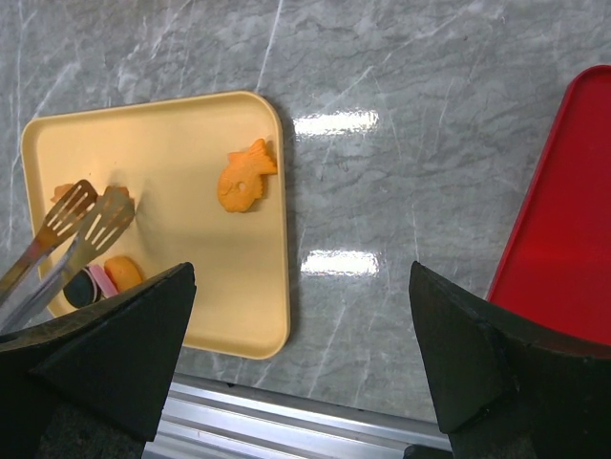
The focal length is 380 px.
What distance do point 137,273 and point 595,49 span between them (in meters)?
0.397

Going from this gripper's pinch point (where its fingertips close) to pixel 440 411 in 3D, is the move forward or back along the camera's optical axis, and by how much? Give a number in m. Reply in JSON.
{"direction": "back", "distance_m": 0.037}

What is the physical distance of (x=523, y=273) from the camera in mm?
245

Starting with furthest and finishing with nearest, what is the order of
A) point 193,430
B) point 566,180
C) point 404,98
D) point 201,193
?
1. point 193,430
2. point 201,193
3. point 404,98
4. point 566,180

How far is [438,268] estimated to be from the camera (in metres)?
0.266

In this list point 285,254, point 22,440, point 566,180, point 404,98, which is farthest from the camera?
point 285,254

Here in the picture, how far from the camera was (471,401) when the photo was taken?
0.297 feet

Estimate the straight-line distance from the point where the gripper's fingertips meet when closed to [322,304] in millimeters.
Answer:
162

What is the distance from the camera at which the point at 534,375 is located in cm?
6.4

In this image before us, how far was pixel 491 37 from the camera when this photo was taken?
0.767 feet

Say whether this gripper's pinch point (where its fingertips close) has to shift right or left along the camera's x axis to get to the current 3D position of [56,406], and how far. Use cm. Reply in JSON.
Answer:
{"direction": "left", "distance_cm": 4.4}

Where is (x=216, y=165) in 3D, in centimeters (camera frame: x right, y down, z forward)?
(-8.2, -5.2, 31.9)

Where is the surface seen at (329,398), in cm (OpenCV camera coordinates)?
(1.5, 14.4, 31.6)

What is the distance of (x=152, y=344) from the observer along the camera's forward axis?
112 millimetres

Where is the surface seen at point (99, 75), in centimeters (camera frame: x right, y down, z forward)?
(-20.4, -14.6, 35.7)

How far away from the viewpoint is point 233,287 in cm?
33.1

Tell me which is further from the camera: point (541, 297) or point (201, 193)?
point (201, 193)

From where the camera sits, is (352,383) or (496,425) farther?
(352,383)

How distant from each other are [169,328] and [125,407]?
0.031 m

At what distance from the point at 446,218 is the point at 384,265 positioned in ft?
0.185

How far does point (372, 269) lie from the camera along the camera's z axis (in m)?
0.285

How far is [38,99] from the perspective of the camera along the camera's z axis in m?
0.393

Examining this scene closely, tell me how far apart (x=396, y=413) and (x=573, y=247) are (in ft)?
0.582

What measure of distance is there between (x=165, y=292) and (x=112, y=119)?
0.299m

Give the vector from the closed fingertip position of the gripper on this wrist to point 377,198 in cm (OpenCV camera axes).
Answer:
(5.3, -4.0, 12.6)

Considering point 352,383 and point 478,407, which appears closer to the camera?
point 478,407

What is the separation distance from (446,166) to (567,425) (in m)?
0.215
